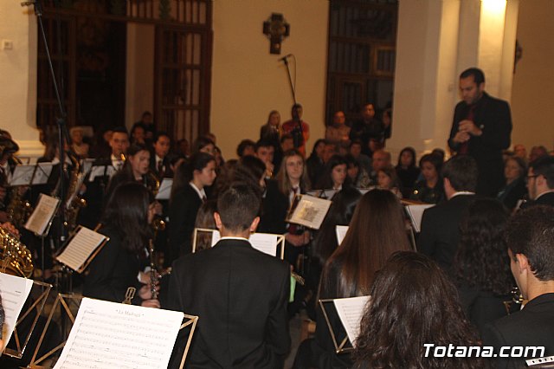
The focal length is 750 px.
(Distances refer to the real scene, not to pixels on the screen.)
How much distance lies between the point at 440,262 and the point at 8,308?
2640 millimetres

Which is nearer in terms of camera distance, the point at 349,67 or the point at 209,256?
the point at 209,256

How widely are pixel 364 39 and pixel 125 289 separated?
10556 mm

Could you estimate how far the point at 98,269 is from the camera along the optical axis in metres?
4.35

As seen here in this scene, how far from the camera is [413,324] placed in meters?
2.12

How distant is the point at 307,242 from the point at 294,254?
0.16 metres

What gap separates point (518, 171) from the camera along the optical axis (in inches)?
302

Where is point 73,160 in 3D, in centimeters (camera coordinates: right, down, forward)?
(-196, -23, 722)

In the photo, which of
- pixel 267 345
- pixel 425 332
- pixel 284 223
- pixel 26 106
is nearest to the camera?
pixel 425 332

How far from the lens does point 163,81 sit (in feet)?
40.8

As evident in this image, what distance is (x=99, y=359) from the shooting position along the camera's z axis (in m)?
2.65

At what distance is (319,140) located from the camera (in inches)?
405

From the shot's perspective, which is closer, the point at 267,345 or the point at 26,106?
the point at 267,345

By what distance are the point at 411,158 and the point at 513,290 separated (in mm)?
6050

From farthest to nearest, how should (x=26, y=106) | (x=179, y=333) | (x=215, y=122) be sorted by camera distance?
1. (x=215, y=122)
2. (x=26, y=106)
3. (x=179, y=333)

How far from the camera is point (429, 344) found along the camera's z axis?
2123 mm

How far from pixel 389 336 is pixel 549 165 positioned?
3.29 meters

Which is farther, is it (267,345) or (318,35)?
(318,35)

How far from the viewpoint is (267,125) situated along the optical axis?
38.7 feet

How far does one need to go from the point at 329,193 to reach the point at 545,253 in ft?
15.4

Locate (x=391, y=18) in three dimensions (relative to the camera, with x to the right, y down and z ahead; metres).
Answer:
(2.17, -3.14, 14.21)

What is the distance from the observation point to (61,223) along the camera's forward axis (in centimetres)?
592

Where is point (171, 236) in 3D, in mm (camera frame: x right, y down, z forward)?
(-842, 412, 6016)
